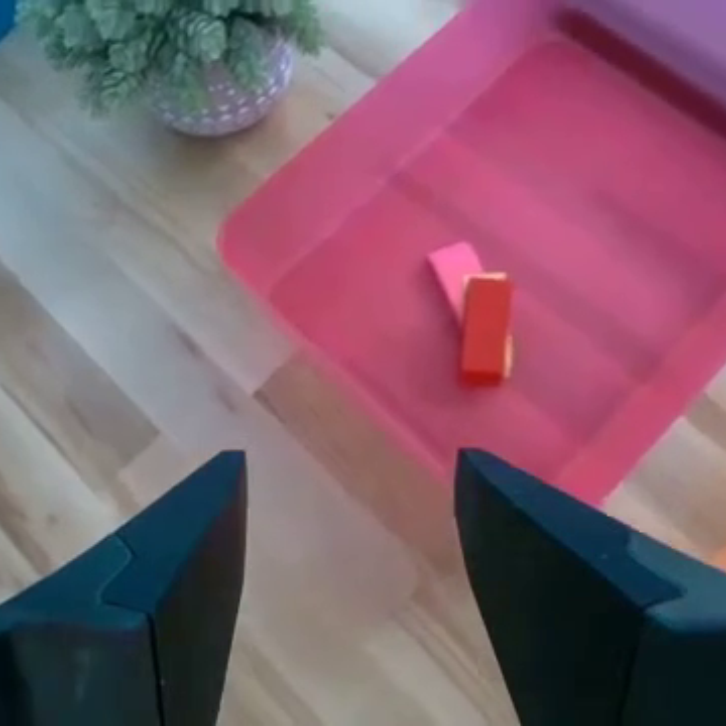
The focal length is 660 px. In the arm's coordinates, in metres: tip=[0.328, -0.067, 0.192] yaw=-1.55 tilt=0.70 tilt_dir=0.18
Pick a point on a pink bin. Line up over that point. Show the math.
Pink bin: at (305, 224)
Where the gripper would land: (378, 548)
Gap right in the image ≈ -0.031 m
Gap up in the image ≈ 0.159 m
Image right, in the arm's axes = (cos(yaw), sin(yaw)) = (cos(-1.55), sin(-1.55)) = (0.021, -1.000)
Image up, in the arm's axes = (-sin(yaw), cos(yaw)) = (1.000, 0.021)
Move = gap right * image right + gap up * image up = -0.031 * (0.021, -1.000) + 0.159 * (1.000, 0.021) = (0.158, 0.034) m
Goal = tip + move = (0.328, -0.067) + (0.158, 0.034) = (0.486, -0.033) m
Distance to move = sqrt(0.158^2 + 0.034^2) = 0.162 m
Lined up before the move (within 0.02 m)? 0.162 >= 0.02, so no
